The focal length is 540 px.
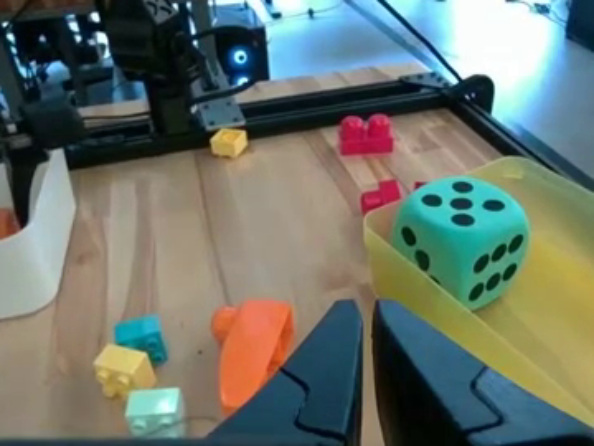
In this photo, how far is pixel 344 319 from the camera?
9.4 cm

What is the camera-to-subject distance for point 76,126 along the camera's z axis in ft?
1.41

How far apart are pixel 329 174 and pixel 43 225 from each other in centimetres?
30.0

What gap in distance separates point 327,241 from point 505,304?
0.563 ft

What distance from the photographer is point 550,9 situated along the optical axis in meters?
3.79

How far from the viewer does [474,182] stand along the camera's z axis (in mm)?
429

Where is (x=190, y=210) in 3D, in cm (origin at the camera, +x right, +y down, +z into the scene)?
(-11.1, -1.3, 57.2)

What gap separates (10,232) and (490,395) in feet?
1.80

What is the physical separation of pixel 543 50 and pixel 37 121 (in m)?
3.55

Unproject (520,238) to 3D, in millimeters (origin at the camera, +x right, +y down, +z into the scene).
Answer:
(170, 12, 400)

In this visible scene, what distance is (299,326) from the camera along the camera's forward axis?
16.87 inches

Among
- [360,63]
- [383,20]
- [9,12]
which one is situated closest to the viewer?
[9,12]

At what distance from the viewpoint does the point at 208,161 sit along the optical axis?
25.88 inches

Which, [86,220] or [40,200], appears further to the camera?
[86,220]

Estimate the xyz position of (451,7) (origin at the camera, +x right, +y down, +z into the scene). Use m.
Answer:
(1.220, -1.695, 4.207)

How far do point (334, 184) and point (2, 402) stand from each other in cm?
37.0

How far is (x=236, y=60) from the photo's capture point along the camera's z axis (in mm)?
2586

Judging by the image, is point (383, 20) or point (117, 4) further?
point (383, 20)

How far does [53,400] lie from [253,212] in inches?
10.14

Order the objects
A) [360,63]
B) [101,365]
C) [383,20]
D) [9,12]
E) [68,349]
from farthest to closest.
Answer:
[383,20] → [360,63] → [9,12] → [68,349] → [101,365]

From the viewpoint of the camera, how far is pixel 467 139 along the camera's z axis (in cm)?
66.4

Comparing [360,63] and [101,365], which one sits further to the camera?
[360,63]

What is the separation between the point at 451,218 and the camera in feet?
1.28
